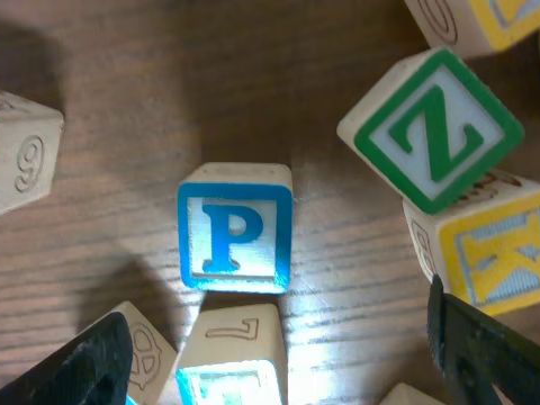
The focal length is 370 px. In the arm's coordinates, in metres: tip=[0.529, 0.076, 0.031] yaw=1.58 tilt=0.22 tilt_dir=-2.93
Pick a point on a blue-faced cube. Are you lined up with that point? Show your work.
Blue-faced cube: at (232, 371)
Where the gripper would land: (274, 277)
Gap right in the picture ≈ -0.011 m
Gap up in the picture ≈ -0.017 m
Picture right, in the arm's axes = (cos(yaw), sin(yaw)) = (cos(1.58), sin(1.58)) = (-0.009, 1.000)
Picture up, in the arm's axes = (-sin(yaw), cos(yaw)) = (-1.000, -0.009)
Move = gap right × picture right + gap up × picture up = -0.011 × (-0.009, 1.000) + (-0.017) × (-1.000, -0.009) = (0.017, -0.011) m
Target = tip + move = (0.529, 0.076) + (0.017, -0.011) = (0.546, 0.065) m
Distance to move = √(0.017² + (-0.011)²) = 0.02025 m
Lined up (within 0.02 m)? 0.02025 ≥ 0.02, so no
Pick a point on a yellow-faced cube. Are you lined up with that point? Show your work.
Yellow-faced cube: at (492, 245)
Where the gripper would land: (274, 277)
Gap right in the picture ≈ 0.056 m
Gap up in the picture ≈ 0.023 m
Picture right, in the arm's axes = (cos(yaw), sin(yaw)) = (cos(1.58), sin(1.58)) = (-0.009, 1.000)
Picture up, in the arm's axes = (-sin(yaw), cos(yaw)) = (-1.000, -0.009)
Move = gap right × picture right + gap up × picture up = 0.056 × (-0.009, 1.000) + 0.023 × (-1.000, -0.009) = (-0.024, 0.056) m
Target = tip + move = (0.529, 0.076) + (-0.024, 0.056) = (0.505, 0.132) m
Distance to move = √((-0.024)² + 0.056²) = 0.061 m
Lined up (within 0.02 m)? 0.061 ≥ 0.02, so no
